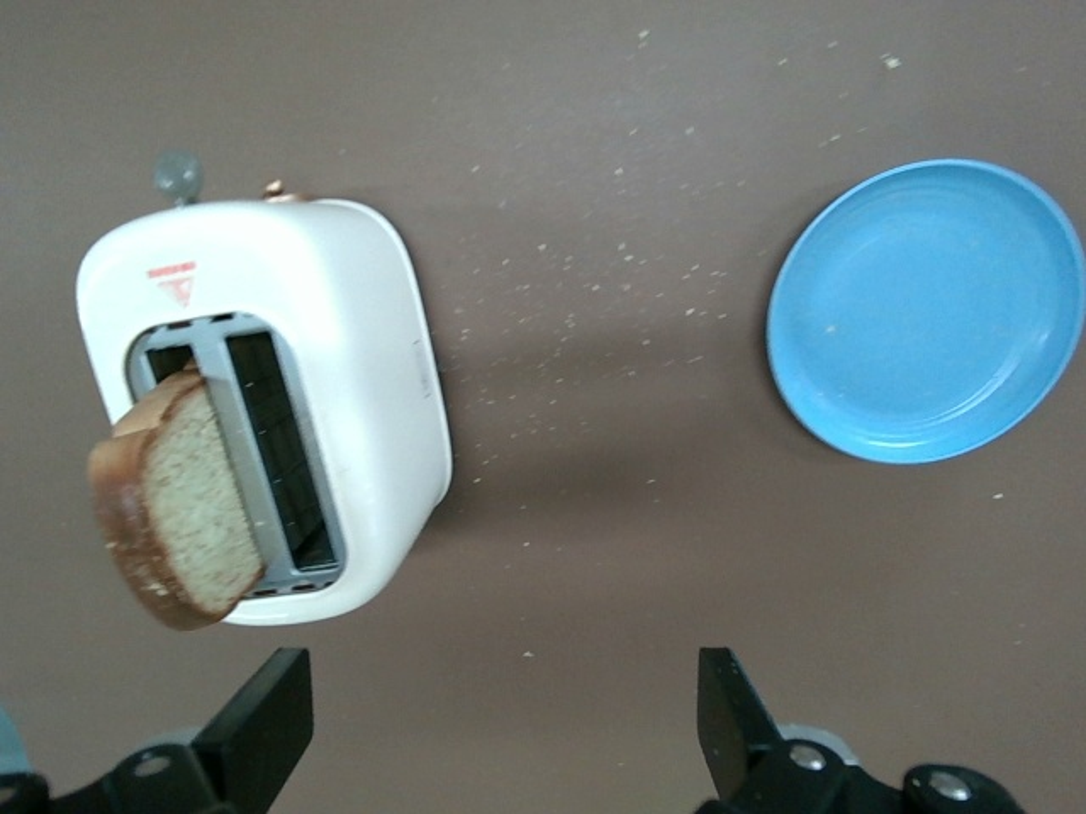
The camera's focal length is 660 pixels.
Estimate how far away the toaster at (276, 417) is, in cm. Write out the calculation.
Actual size ≈ 21.3 cm
Edges: (223, 203), (326, 616)
Size in pixels = √((326 − 223)² + (616 − 203)²) = 426 px
Distance = focal length × actual size / size in pixels = 660 × 21.3 / 426 = 33.0 cm
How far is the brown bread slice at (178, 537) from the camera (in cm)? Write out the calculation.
Actual size ≈ 10.3 cm
Edges: (136, 404), (206, 624)
Size in pixels = √((206 − 136)² + (624 − 404)²) = 231 px
Distance = focal length × actual size / size in pixels = 660 × 10.3 / 231 = 29.4 cm
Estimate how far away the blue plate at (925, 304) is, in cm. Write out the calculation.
Actual size ≈ 19.7 cm
Edges: (925, 161), (925, 460)
Size in pixels = 460 − 161 = 299 px
Distance = focal length × actual size / size in pixels = 660 × 19.7 / 299 = 43.5 cm
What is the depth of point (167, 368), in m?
0.33
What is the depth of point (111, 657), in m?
0.57
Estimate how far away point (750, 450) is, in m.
0.48
